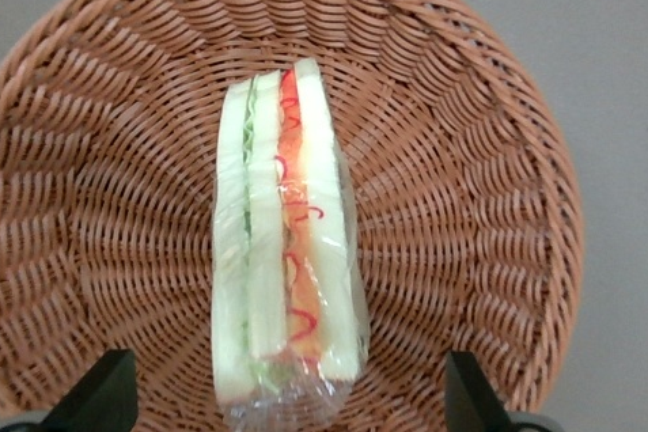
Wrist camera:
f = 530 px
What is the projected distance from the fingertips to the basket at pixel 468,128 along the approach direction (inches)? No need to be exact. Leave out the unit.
4

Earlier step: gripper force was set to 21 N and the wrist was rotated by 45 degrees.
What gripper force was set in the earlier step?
21 N

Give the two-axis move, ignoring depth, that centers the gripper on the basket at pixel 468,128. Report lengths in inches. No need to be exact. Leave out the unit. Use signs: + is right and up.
(3, 3)

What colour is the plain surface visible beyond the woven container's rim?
Grey

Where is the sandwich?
In the basket

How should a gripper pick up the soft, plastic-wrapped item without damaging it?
Grip it gently across its sides so that it isn't squashed.

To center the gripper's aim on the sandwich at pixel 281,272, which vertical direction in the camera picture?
up

